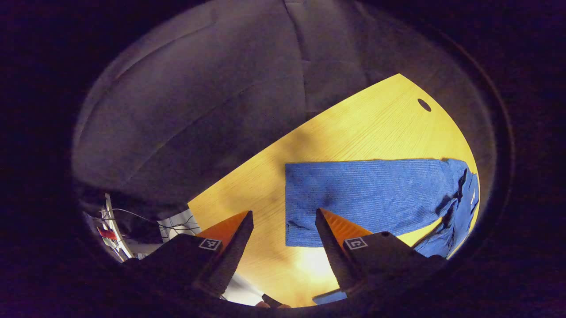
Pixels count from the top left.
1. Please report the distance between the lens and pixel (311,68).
Approximately 46.8 cm.
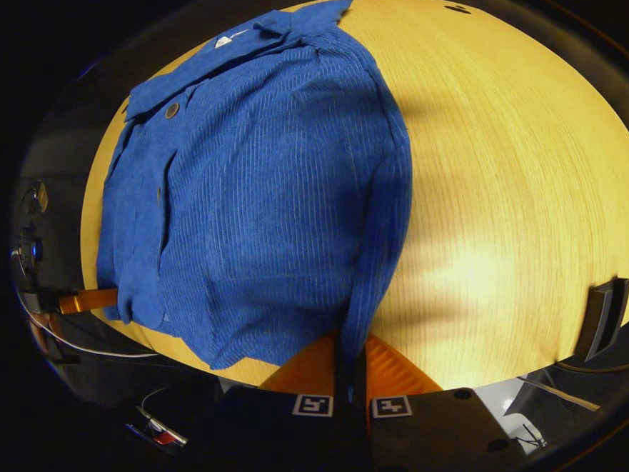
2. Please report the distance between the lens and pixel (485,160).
Approximately 11.4 cm.
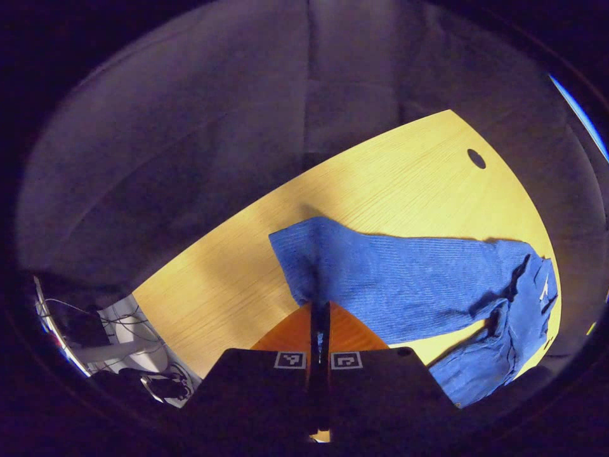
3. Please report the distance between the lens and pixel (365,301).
Approximately 18.9 cm.
